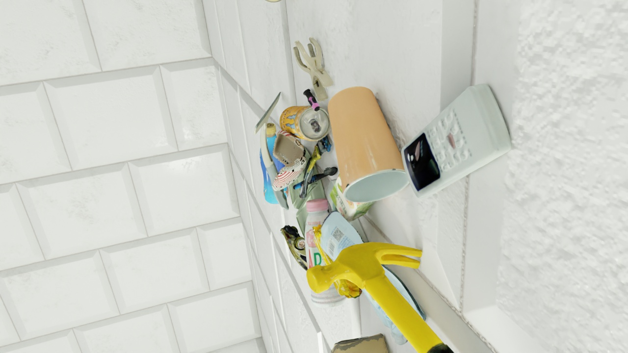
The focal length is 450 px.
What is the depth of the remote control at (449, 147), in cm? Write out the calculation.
Opposite edges: (405, 167), (501, 112)
Actual size across the line of sight ≈ 10.1 cm
Apparent size = √((501 - 405)² + (167 - 112)²) = 111 px
Depth = focal length · actual size / apparent size = 450 · 10.1 / 111 = 40.9 cm
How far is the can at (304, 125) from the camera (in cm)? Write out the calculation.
Opposite edges: (279, 123), (329, 123)
Actual size across the line of sight ≈ 8.9 cm
Apparent size = 329 - 279 = 50 px
Depth = focal length · actual size / apparent size = 450 · 8.9 / 50 = 80.1 cm
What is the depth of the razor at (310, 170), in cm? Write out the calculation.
Opposite edges: (328, 136), (300, 197)
Actual size across the line of sight ≈ 11.9 cm
Apparent size = √((328 - 300)² + (197 - 136)²) = 67 px
Depth = focal length · actual size / apparent size = 450 · 11.9 / 67 = 79.9 cm
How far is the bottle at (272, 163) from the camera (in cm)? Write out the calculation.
Opposite edges: (271, 122), (281, 206)
Actual size across the line of sight ≈ 21.5 cm
Apparent size = √((281 - 271)² + (206 - 122)²) = 85 px
Depth = focal length · actual size / apparent size = 450 · 21.5 / 85 = 113.8 cm
